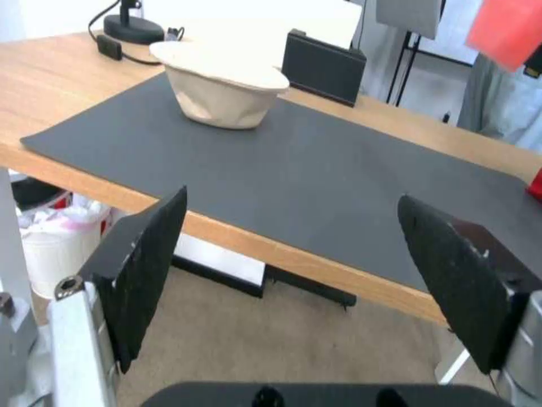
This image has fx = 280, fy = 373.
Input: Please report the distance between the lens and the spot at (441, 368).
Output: The depth is 116.8 cm.
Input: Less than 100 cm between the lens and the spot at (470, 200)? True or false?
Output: true
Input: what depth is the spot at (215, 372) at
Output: The camera is 101.3 cm from the spot at (215, 372).
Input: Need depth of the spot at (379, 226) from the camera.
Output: Its depth is about 35.2 cm.
